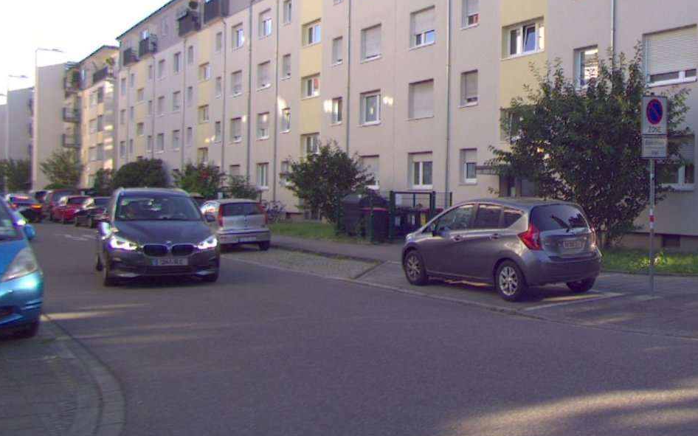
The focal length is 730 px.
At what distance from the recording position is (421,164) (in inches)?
1141

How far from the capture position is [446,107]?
27.2 metres

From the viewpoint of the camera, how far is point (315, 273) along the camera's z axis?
15.6 meters

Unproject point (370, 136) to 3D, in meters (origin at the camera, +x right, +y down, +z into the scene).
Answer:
(0.98, -3.38, 31.96)

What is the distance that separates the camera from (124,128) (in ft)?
227

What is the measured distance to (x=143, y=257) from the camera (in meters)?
12.6

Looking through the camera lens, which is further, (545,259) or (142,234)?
(142,234)

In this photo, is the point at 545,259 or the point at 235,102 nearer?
the point at 545,259

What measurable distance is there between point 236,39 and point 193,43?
711 centimetres

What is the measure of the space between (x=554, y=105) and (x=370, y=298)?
8454 mm

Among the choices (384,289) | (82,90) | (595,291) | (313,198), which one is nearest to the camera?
(595,291)

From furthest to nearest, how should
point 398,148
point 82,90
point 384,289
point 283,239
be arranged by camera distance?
point 82,90 > point 398,148 > point 283,239 > point 384,289

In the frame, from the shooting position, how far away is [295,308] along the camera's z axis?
1013cm

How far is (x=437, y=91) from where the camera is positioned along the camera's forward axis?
2761 centimetres

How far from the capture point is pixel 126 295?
457 inches

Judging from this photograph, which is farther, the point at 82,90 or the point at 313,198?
the point at 82,90

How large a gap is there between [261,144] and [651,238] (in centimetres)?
2700

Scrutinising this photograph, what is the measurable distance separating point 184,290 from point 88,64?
7682 centimetres

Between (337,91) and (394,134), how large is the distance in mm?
5430

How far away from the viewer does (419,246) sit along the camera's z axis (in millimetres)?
12975

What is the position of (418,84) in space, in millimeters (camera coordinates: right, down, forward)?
(2782, -5125, 29121)

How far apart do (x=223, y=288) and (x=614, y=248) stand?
32.6 ft

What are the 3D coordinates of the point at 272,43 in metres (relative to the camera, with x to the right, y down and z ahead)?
(-4.02, -9.16, 40.99)
